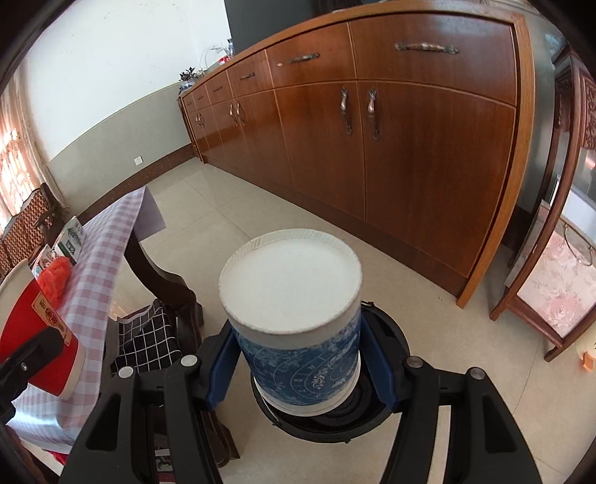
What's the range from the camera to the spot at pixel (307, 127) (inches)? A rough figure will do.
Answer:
It's about 27 inches away.
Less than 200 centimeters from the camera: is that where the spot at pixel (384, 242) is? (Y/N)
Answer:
Y
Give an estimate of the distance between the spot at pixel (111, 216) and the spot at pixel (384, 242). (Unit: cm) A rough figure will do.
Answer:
Approximately 77 centimeters.
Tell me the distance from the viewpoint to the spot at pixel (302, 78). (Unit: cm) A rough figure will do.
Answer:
It's roughly 54 centimeters from the lens.
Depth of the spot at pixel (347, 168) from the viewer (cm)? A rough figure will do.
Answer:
About 66 centimeters.
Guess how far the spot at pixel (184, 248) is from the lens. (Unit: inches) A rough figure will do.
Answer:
Roughly 40 inches.
